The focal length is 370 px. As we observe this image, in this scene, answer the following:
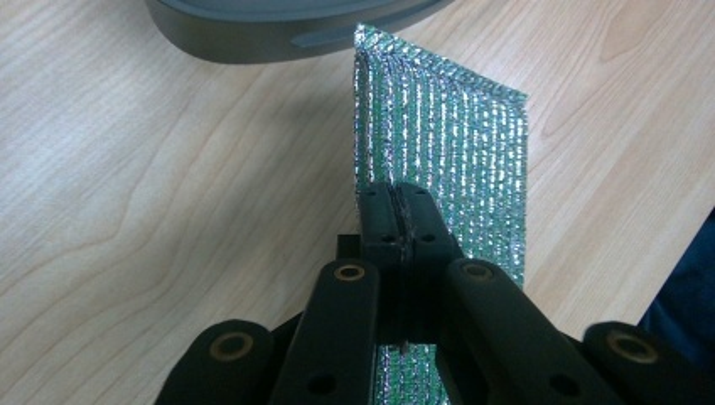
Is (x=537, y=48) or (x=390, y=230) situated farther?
(x=537, y=48)

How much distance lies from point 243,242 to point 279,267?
0.018 m

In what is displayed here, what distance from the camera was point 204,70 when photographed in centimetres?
14.8

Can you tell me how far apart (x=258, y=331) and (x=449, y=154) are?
10.9cm

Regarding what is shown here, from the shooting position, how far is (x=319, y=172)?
0.530 ft

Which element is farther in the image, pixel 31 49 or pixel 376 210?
pixel 31 49

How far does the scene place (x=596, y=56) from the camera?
0.663ft

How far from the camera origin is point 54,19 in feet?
0.438

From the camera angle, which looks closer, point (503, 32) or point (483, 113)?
point (483, 113)

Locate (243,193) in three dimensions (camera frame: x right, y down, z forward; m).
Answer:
(-0.048, -0.004, 0.153)

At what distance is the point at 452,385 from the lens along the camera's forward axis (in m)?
0.073

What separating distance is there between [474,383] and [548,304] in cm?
15.3

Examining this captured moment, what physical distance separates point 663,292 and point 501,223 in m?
0.191

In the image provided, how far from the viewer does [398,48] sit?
129 mm

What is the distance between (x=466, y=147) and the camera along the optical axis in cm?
15.2

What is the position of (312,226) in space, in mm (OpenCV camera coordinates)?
(-20, 11, 161)

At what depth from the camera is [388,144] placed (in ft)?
0.430
